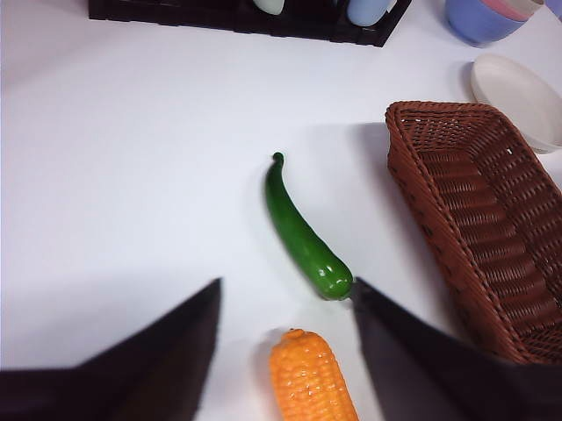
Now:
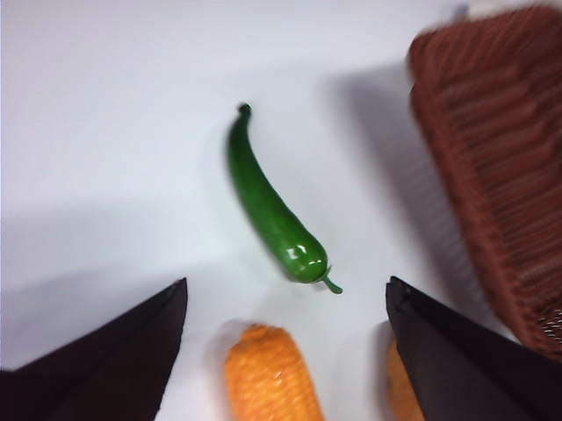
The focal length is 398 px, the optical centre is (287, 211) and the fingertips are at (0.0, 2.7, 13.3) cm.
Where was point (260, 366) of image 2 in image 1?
[298, 358]
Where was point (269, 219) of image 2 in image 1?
[301, 245]
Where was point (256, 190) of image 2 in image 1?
[290, 221]
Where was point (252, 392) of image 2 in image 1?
[292, 380]
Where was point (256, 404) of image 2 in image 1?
[296, 390]
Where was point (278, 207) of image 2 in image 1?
[309, 235]
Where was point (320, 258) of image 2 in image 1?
[346, 277]
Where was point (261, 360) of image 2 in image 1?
[298, 353]
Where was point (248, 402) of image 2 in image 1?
[290, 388]
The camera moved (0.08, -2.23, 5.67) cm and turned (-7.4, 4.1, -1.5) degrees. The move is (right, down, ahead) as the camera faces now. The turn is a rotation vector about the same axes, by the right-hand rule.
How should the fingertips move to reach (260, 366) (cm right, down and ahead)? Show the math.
In image 1: (298, 358)
Lens distortion: small
Without the rotation = (298, 358) rotated by (7.4, -4.1, 1.5) degrees = (267, 302)
Disparity in y = 302 - 366 = -64 px
Pixels from centre = 302 - 211 = 91 px
Depth = (focal length * move down - pixels from centre * move ahead) / disparity = (398 * (-2.23) - 91 * 5.67) / (-64) = (-887.54 - 515.97) / (-64) = -1403.51 / (-64) = 21.9 cm
Right of the camera = (x - centre x) * depth / focal length = (260 - 287) * 21.9 / 398 = -1.5 cm
Down from the camera = (y - centre y) * depth / focal length = (366 - 211) * 21.9 / 398 = 8.5 cm
Offset = (right, down, depth) - fingertips = (-1.5, 8.5, 21.9) - (0.0, 2.7, 13.3) = (-1.5, 5.8, 8.6) cm
If I closed now, would that point be between the fingertips? no
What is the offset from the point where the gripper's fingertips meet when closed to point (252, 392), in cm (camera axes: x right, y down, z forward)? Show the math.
In image 1: (292, 380)
Lens distortion: small
Without the rotation = (292, 380) rotated by (7.4, -4.1, 1.5) degrees = (260, 322)
Disparity in y = 322 - 392 = -70 px
Pixels from centre = 322 - 211 = 111 px
Depth = (focal length * move down - pixels from centre * move ahead) / disparity = (398 * (-2.23) - 111 * 5.67) / (-70) = (-887.54 - 629.37) / (-70) = -1516.91 / (-70) = 21.7 cm
Right of the camera = (x - centre x) * depth / focal length = (252 - 287) * 21.7 / 398 = -1.9 cm
Down from the camera = (y - centre y) * depth / focal length = (392 - 211) * 21.7 / 398 = 9.9 cm
Offset = (right, down, depth) - fingertips = (-1.9, 9.9, 21.7) - (0.0, 2.7, 13.3) = (-1.9, 7.2, 8.4) cm
If I closed now, would that point be between the fingertips? no
